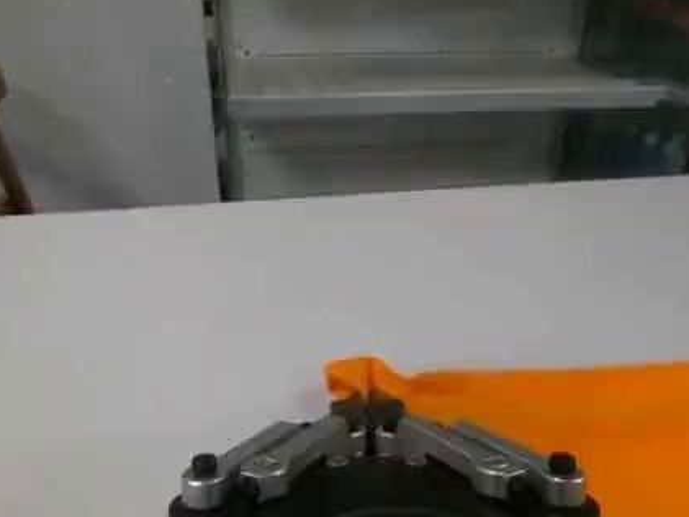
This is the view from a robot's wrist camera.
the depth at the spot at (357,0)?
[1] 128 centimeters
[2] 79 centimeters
1

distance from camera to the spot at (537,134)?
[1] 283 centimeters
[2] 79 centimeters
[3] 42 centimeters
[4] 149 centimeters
4

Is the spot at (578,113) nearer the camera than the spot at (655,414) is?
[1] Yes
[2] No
2

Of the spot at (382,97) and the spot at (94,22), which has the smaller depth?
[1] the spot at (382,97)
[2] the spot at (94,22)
1

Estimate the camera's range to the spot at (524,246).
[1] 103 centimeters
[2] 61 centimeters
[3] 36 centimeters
3

